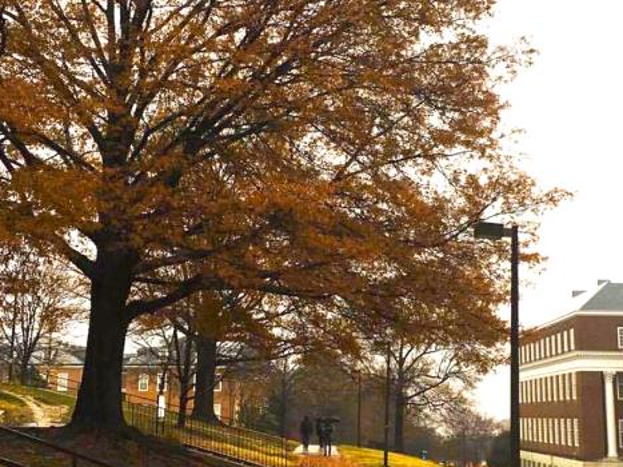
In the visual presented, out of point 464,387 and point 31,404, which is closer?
point 31,404

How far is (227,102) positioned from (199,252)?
9.20ft

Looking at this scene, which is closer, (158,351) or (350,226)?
(350,226)

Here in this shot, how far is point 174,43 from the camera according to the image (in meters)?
14.4

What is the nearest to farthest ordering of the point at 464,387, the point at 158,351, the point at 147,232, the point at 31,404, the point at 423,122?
the point at 147,232, the point at 423,122, the point at 31,404, the point at 158,351, the point at 464,387

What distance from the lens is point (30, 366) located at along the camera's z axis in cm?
6289

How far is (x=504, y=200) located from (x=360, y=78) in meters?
4.01

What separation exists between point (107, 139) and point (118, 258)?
9.09 ft

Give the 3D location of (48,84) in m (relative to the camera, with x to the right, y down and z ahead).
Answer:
(-4.30, -2.43, 14.69)

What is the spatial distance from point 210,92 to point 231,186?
1.83 meters

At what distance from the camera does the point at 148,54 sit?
1462 centimetres

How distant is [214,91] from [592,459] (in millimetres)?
72792

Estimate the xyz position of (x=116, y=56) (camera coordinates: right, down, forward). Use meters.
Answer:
(-3.29, -2.98, 15.10)

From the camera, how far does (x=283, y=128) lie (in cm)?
1608

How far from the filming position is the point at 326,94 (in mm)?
15943

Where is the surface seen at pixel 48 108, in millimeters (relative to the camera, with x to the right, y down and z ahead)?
(-3945, -1876, 13501)

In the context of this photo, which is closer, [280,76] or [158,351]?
[280,76]

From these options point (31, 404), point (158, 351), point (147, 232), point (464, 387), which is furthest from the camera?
point (464, 387)

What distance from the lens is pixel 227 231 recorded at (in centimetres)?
1481

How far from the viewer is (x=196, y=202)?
14575 millimetres

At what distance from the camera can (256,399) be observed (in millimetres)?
62050

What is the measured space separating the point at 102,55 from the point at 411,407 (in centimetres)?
5756

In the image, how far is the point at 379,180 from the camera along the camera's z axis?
639 inches
